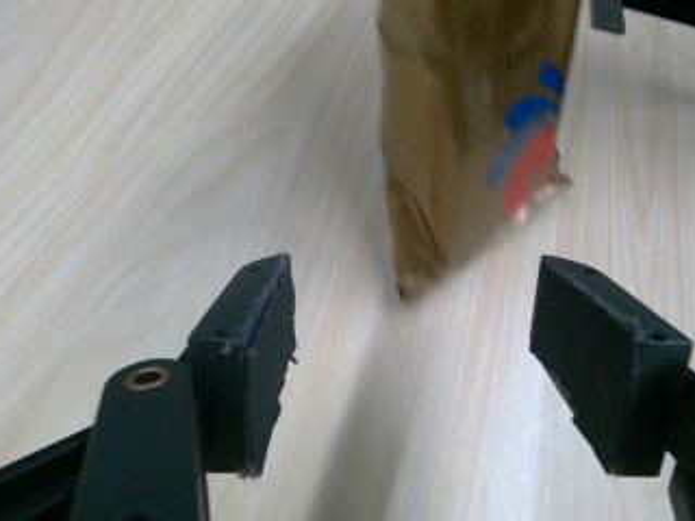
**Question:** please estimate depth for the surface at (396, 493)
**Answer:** 138 millimeters.

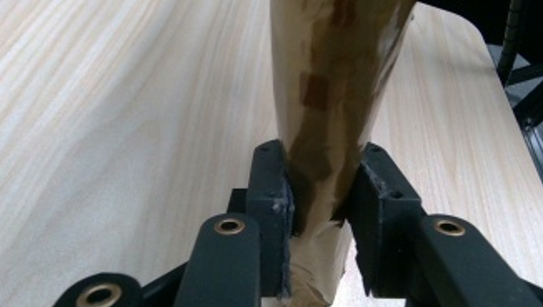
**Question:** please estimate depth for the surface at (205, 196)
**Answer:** 165 millimeters.

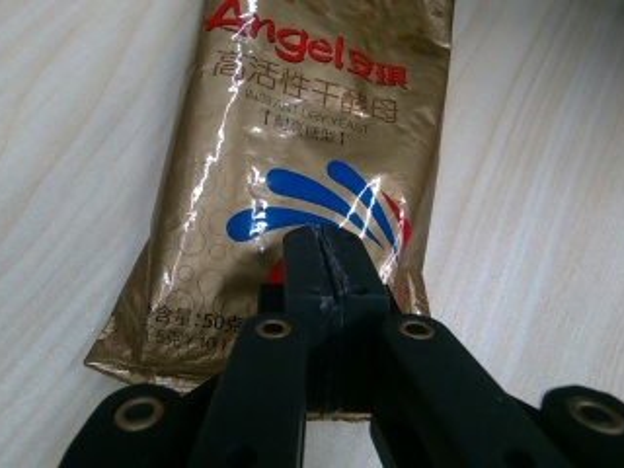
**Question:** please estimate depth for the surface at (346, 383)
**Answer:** 80 millimeters.

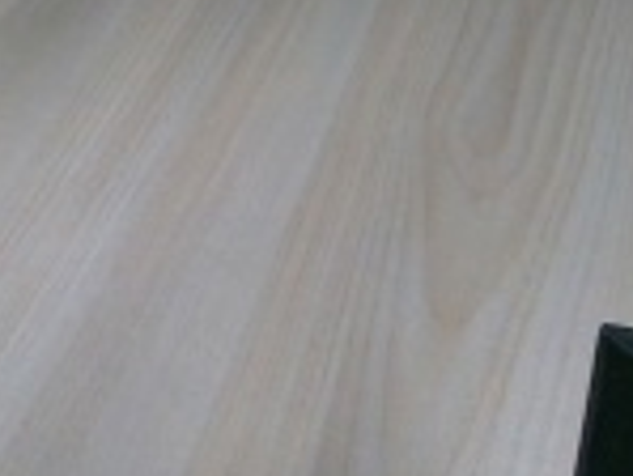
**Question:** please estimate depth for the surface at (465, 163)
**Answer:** 220 millimeters.

